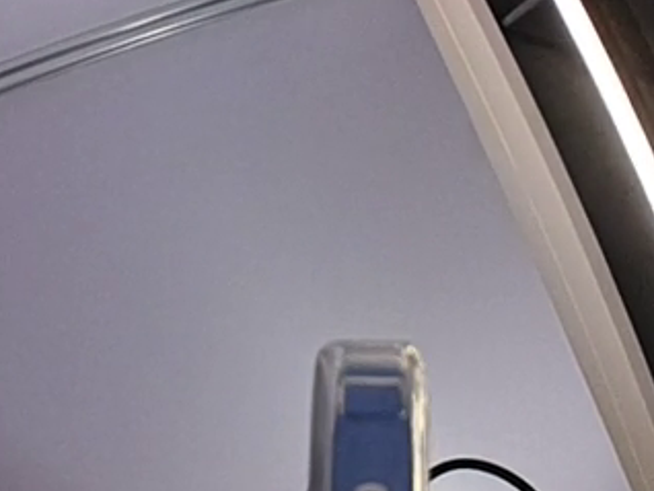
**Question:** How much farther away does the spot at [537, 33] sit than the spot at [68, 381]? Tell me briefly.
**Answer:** Something like 192.0 centimetres.

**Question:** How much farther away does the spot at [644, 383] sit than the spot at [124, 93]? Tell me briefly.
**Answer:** Something like 179.9 centimetres.

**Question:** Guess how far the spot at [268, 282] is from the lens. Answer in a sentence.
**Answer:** Its depth is about 84.8 centimetres.

